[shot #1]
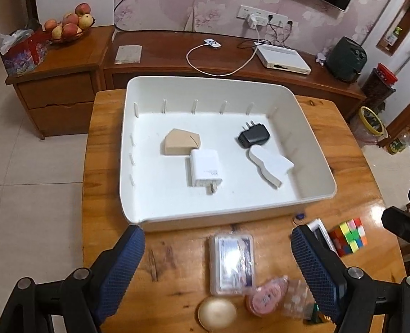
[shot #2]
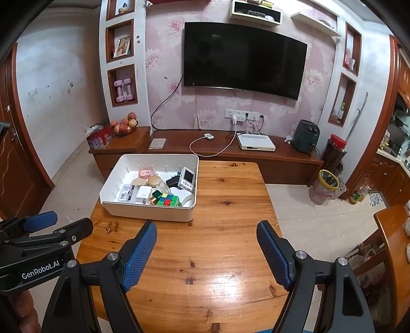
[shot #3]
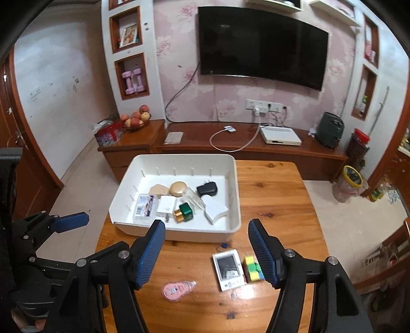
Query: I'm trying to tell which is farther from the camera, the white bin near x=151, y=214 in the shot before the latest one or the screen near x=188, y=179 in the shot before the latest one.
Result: the screen
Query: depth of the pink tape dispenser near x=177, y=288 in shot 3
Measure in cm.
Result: About 27.2 centimetres.
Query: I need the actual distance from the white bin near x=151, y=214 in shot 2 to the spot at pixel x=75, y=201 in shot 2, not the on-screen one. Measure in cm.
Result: It comes to 145.8 centimetres.
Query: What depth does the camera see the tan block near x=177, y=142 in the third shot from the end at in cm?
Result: Estimated at 35.7 centimetres.
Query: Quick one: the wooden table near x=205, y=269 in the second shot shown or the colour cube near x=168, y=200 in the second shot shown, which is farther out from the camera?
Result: That's the colour cube.
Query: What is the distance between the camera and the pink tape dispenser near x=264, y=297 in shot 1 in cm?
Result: It's about 26.3 centimetres away.
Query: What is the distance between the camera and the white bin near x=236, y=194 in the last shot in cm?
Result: I'd say 35.6 centimetres.
